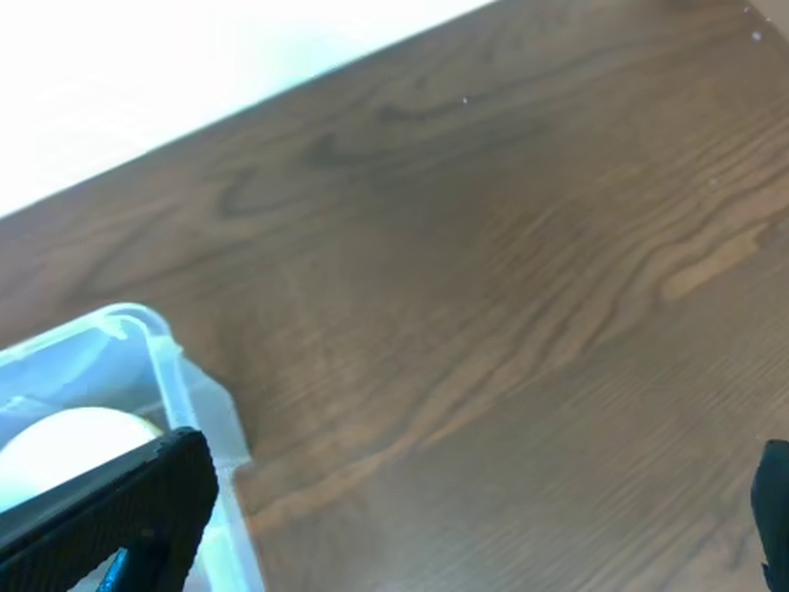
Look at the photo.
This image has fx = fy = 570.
The container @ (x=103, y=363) has a depth from the camera of 33.7 centimeters.
